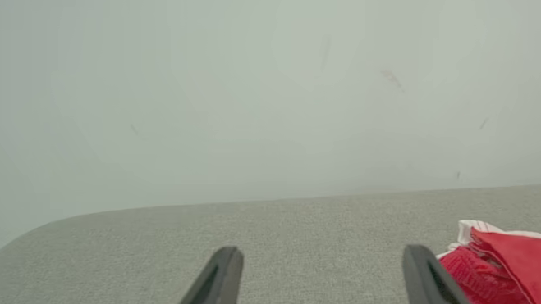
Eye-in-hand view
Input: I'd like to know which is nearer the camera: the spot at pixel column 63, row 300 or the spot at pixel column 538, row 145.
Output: The spot at pixel column 63, row 300
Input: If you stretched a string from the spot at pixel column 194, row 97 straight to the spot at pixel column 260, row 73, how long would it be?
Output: 4.6in
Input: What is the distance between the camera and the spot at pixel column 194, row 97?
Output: 27.6in
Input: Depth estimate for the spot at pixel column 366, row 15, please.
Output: 25.3in
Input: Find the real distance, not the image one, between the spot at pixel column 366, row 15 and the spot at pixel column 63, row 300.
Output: 21.8in
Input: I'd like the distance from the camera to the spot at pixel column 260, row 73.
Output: 26.8in
